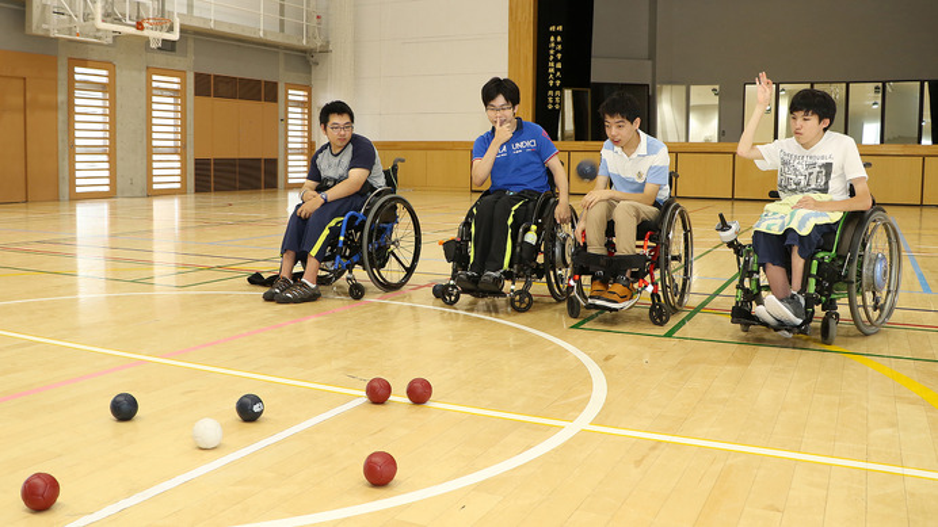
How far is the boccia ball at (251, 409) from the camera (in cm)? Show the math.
Edge pixels: (235, 408), (264, 408)
Physical size ≈ 8.2 cm
Size in the image = 264 - 235 = 29 px
Focal length ≈ 880 px
Depth = focal length × physical size / size in the image = 880 × 8.2 / 29 = 248.8 cm
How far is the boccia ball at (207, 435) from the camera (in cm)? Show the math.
Edge pixels: (207, 417), (207, 449)
Physical size ≈ 8.2 cm
Size in the image = 449 - 417 = 32 px
Depth = focal length × physical size / size in the image = 880 × 8.2 / 32 = 225.5 cm
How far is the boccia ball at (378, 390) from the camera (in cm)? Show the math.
Edge pixels: (379, 377), (379, 404)
Physical size ≈ 8.4 cm
Size in the image = 404 - 377 = 27 px
Depth = focal length × physical size / size in the image = 880 × 8.4 / 27 = 273.8 cm
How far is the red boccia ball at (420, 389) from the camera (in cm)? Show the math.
Edge pixels: (419, 377), (419, 404)
Physical size ≈ 8.3 cm
Size in the image = 404 - 377 = 27 px
Depth = focal length × physical size / size in the image = 880 × 8.3 / 27 = 270.5 cm
